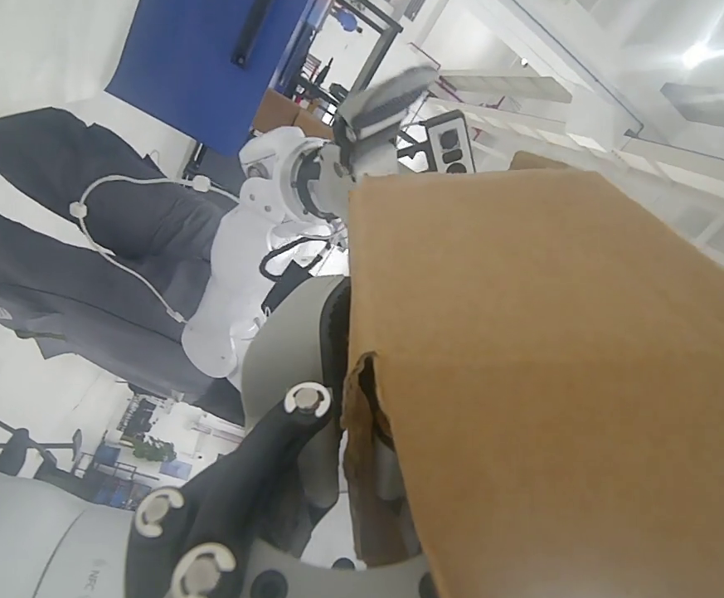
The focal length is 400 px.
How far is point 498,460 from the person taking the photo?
65 mm

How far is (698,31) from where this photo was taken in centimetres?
449.8

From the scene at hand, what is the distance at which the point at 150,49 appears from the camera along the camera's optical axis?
0.54m

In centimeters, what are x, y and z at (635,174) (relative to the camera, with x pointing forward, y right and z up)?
(590.8, 411.3, 187.1)

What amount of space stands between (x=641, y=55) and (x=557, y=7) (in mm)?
1330

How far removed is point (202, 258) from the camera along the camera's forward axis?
90.3 cm

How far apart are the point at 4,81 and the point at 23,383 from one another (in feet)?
9.30

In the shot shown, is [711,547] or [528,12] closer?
[711,547]

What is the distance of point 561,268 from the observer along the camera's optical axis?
9.9cm

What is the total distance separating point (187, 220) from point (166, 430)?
4.85m

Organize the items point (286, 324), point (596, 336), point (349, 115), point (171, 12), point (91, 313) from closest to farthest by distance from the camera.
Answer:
point (596, 336)
point (286, 324)
point (349, 115)
point (171, 12)
point (91, 313)

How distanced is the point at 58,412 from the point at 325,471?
158.03 inches

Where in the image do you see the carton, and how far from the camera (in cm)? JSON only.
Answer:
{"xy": [590, 393], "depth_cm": 7.3}

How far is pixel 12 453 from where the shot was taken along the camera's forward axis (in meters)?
1.71

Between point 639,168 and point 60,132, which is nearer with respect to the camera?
point 60,132

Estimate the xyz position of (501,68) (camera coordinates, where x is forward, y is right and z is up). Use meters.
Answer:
(6.827, 2.382, 3.944)

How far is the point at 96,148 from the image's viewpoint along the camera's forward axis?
866 millimetres

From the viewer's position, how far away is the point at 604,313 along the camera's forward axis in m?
0.09
